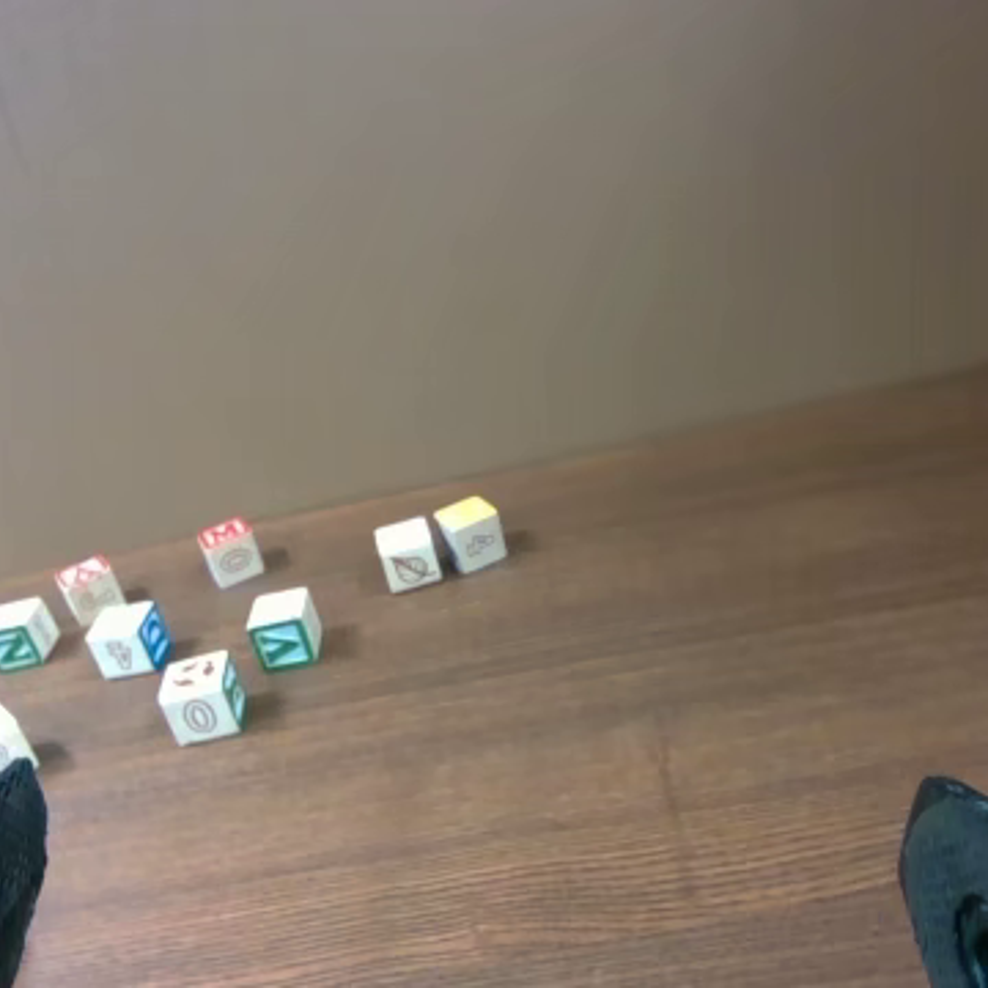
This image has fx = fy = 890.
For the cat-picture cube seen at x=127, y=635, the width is 1.6 inches.
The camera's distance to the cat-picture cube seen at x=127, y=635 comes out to 19.0 inches.
